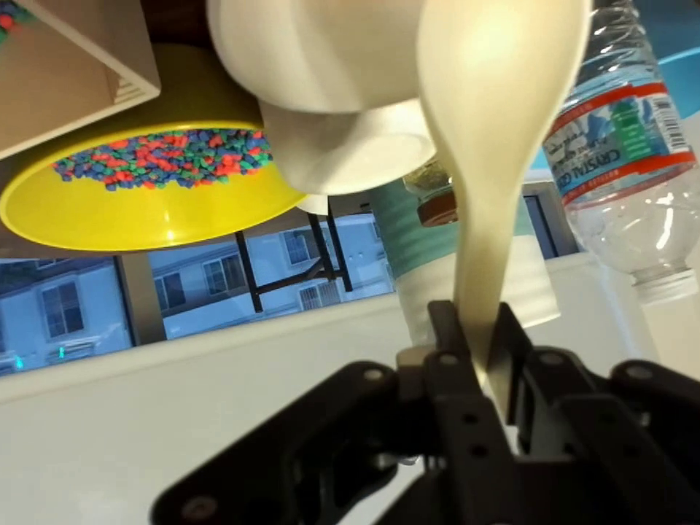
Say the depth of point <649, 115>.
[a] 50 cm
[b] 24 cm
[b]

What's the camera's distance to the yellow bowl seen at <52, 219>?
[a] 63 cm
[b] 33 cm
[b]

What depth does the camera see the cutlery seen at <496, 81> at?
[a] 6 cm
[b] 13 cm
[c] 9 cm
[b]

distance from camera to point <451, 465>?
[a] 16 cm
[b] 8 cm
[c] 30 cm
[b]

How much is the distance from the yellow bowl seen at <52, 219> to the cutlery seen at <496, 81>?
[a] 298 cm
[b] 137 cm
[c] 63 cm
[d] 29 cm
[d]

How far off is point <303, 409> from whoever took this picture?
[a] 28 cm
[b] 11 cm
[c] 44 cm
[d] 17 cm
[b]

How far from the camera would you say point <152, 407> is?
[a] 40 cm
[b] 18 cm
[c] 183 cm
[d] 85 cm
[d]

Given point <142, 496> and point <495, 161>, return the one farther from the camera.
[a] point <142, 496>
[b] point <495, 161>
[a]

